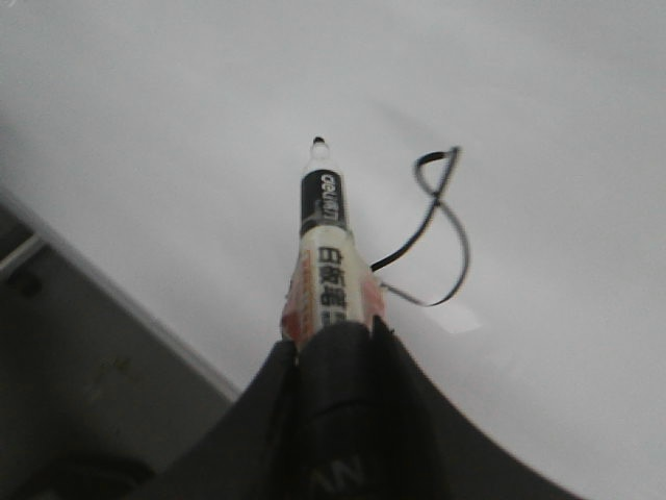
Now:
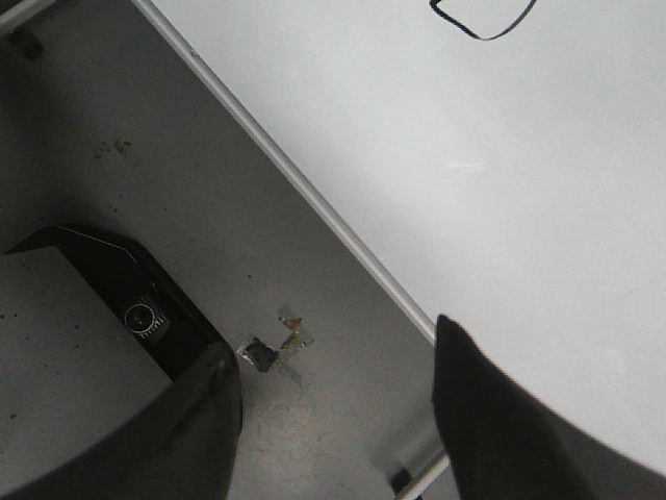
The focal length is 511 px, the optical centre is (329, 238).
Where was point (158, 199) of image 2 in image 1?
[160, 411]
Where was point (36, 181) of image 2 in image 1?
[36, 415]
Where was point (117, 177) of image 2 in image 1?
[117, 395]
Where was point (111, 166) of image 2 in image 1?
[111, 384]
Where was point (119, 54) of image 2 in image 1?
hidden
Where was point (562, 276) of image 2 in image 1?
out of view
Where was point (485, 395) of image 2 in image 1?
on the gripper
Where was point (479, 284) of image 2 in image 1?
out of view
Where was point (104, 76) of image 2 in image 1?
[101, 294]
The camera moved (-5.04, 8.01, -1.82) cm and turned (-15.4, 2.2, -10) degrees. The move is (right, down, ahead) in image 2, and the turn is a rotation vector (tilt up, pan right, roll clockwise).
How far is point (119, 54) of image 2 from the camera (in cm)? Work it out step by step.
In image 1: hidden, so can't triangulate
Depth by eye: about 114.7 cm
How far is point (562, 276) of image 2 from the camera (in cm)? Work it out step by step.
In image 1: out of view, so can't triangulate
Depth by eye: about 33.9 cm
